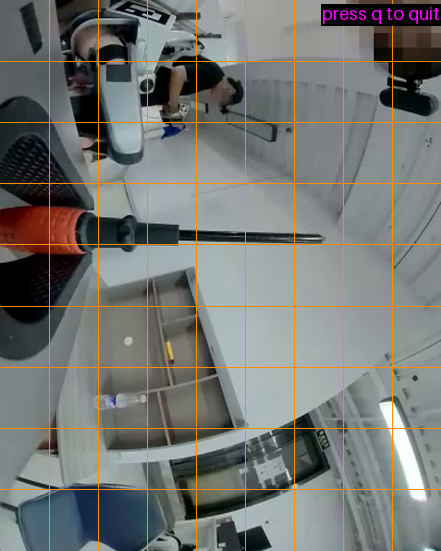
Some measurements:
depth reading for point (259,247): 1.40 m
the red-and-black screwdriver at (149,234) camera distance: 0.09 m
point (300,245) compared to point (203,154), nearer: point (300,245)
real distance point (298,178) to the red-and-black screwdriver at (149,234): 2.36 m
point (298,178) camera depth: 1.95 m
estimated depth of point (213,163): 2.17 m
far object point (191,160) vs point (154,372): point (191,160)
